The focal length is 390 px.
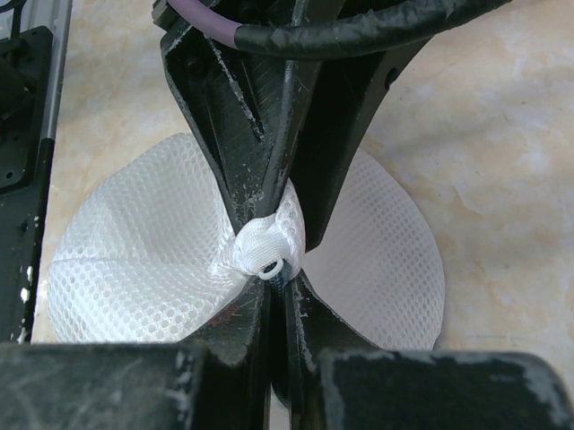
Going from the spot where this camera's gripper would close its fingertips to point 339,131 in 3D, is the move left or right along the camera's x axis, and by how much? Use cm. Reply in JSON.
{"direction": "right", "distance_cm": 2.2}

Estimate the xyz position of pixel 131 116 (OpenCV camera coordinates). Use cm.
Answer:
(-13.6, -8.7, 34.1)

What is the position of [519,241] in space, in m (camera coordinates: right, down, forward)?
(0.135, 0.015, 0.222)

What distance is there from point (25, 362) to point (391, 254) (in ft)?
0.667

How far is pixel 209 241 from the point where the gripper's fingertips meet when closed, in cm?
4.6

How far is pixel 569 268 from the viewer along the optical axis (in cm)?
21.0

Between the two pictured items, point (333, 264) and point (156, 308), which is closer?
point (156, 308)

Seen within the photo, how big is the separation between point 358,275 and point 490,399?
17.8 cm

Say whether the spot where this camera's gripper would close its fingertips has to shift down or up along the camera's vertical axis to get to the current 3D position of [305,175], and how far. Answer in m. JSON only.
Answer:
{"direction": "up", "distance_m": 0.037}

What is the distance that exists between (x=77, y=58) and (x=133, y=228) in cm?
30.3

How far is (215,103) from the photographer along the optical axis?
0.142 meters

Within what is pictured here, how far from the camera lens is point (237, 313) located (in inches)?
3.71

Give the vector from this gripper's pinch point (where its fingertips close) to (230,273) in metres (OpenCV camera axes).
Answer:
(-0.022, 0.003, 0.015)

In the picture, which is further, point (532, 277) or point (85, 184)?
point (85, 184)

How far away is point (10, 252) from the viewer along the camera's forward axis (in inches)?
12.07

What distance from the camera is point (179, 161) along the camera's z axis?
7.87 inches

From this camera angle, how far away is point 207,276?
6.54 inches

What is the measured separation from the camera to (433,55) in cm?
29.1

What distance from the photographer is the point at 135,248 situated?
0.177 meters

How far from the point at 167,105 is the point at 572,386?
33.8cm

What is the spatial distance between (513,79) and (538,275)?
0.462 feet

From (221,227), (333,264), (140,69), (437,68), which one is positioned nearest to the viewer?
(221,227)

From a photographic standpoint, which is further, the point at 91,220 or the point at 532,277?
the point at 532,277

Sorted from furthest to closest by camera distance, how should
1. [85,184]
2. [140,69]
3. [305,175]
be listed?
[140,69] > [85,184] > [305,175]

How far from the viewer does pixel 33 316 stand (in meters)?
0.280

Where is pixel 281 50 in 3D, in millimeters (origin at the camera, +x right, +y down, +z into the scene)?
(-1, -42, 98)

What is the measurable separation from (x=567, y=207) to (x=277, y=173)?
0.194 m
